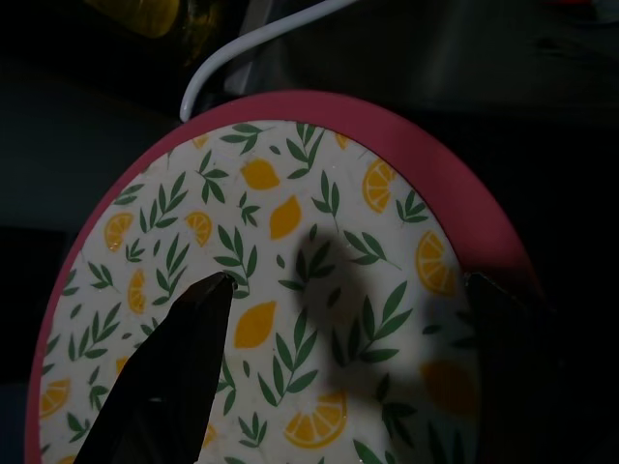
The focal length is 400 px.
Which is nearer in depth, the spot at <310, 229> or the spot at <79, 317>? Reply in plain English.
the spot at <310, 229>
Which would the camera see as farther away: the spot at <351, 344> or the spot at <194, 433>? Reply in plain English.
The spot at <351, 344> lies farther out.
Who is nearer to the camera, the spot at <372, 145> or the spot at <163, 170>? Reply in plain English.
The spot at <372, 145>.
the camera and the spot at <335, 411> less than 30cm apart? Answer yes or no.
Yes.
